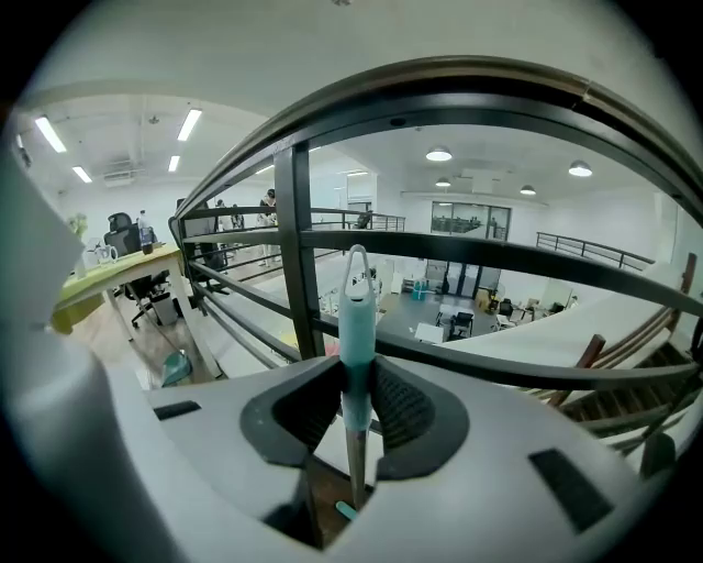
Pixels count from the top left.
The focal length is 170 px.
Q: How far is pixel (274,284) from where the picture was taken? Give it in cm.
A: around 190.0 centimetres
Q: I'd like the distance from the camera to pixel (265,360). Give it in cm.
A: around 65.0 centimetres
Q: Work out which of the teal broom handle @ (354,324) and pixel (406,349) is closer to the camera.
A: the teal broom handle @ (354,324)
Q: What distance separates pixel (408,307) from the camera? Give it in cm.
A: around 568.2 centimetres
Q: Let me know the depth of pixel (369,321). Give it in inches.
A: around 3.7 inches
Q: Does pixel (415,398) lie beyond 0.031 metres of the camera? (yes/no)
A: yes
